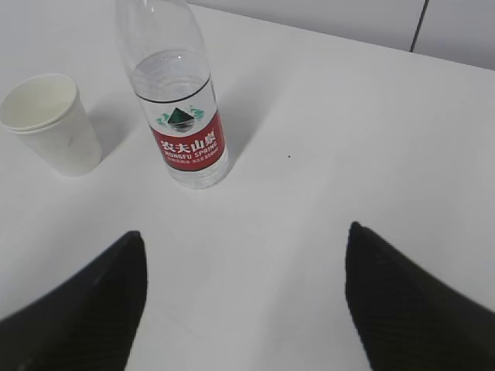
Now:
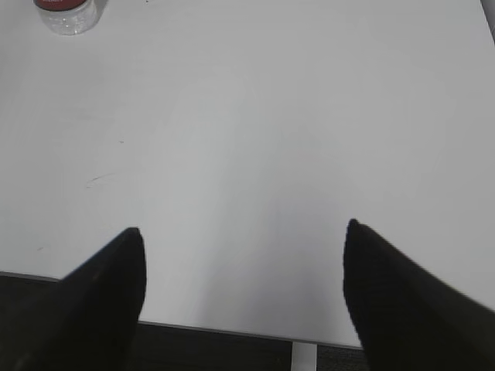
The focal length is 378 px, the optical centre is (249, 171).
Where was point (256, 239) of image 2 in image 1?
out of view
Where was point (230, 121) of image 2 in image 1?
out of view
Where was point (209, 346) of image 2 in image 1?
out of view
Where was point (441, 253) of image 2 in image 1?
out of view
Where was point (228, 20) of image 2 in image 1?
[386, 206]
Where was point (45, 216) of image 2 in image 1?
out of view
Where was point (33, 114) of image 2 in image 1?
hidden
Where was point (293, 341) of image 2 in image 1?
out of view
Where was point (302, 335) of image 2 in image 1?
out of view
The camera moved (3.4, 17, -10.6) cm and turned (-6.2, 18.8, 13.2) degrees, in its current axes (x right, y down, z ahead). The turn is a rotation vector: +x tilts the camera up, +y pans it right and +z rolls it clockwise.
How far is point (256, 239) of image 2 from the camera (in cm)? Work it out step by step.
Same point in image 1: out of view, so can't triangulate
Depth by eye ~ 33.9 cm
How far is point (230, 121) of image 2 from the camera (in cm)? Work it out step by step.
Same point in image 1: out of view, so can't triangulate
Depth by eye ~ 40.5 cm
